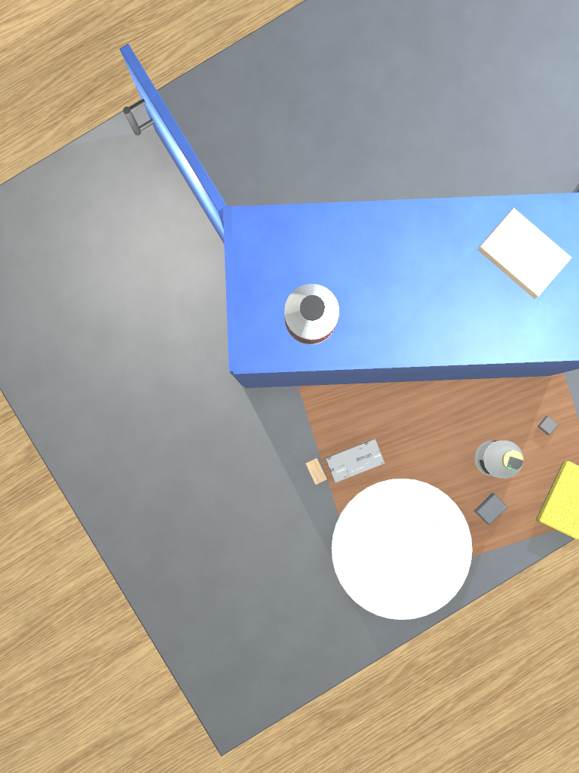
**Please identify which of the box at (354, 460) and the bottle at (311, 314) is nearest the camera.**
The bottle.

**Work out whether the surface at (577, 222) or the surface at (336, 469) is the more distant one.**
The surface at (336, 469).

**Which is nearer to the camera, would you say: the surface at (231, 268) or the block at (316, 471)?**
The surface at (231, 268).

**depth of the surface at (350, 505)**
2.4 metres.

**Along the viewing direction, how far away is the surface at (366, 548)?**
2.4 metres.

